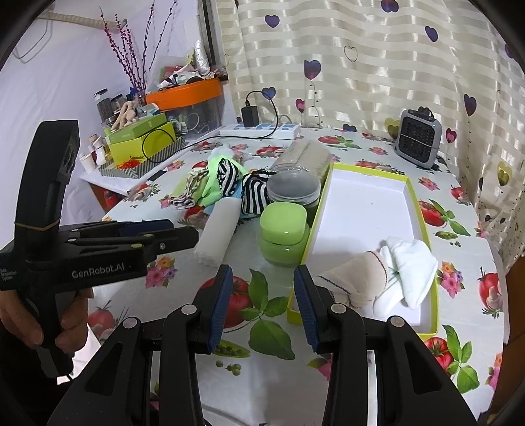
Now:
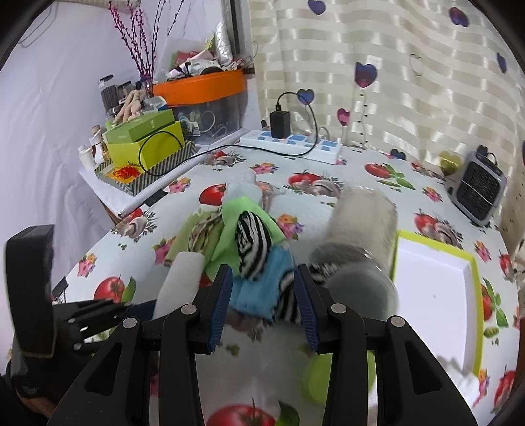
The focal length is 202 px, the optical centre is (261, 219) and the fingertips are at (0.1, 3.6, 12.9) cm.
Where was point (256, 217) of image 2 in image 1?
[230, 162]
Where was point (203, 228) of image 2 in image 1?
[195, 176]
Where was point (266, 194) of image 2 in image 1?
[238, 157]
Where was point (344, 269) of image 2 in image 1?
[282, 173]
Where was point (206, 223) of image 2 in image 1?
[197, 174]
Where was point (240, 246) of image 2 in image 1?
[220, 179]
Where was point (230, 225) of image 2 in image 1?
[213, 170]
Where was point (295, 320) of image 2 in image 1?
[256, 211]
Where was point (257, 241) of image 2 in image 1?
[229, 171]
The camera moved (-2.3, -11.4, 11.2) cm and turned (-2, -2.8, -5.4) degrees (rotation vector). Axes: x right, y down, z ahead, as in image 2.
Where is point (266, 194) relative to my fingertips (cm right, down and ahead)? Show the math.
Match in image 1: (238, 157)
Lens distortion: small
With the camera's turn undone = (238, 157) rotated by (2, 2.8, 5.4) degrees = (254, 148)
Shift in y = 148 - 194 = -46 px
Pixels from centre = 148 - 219 = -71 px
Depth = (focal length * move down - pixels from centre * move ahead) / shift = (202 * (-11.4) - (-71) * 11.2) / (-46) = (-2302.8 - (-795.2)) / (-46) = -1507.6 / (-46) = 32.8 cm
Right of the camera = (x - centre x) * depth / focal length = (266 - 261) * 32.8 / 202 = 0.8 cm
Down from the camera = (y - centre y) * depth / focal length = (194 - 219) * 32.8 / 202 = -4.1 cm
Offset = (right, down, depth) - fingertips = (0.8, -4.1, 32.8) - (0.1, 3.6, 12.9) = (0.7, -7.7, 19.9) cm
Is that point where the fingertips would close? no
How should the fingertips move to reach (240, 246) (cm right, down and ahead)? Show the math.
Match in image 1: (220, 179)
Lens distortion: small
With the camera's turn undone = (220, 179) rotated by (2, 2.8, 5.4) degrees = (234, 169)
Shift in y = 169 - 246 = -77 px
Pixels from centre = 169 - 219 = -50 px
Depth = (focal length * move down - pixels from centre * move ahead) / shift = (202 * (-11.4) - (-50) * 11.2) / (-77) = (-2302.8 - (-560)) / (-77) = -1742.8 / (-77) = 22.6 cm
Right of the camera = (x - centre x) * depth / focal length = (240 - 261) * 22.6 / 202 = -2.3 cm
Down from the camera = (y - centre y) * depth / focal length = (246 - 219) * 22.6 / 202 = 3.0 cm
Offset = (right, down, depth) - fingertips = (-2.3, 3.0, 22.6) - (0.1, 3.6, 12.9) = (-2.4, -0.6, 9.7) cm
Is that point where the fingertips would close? no
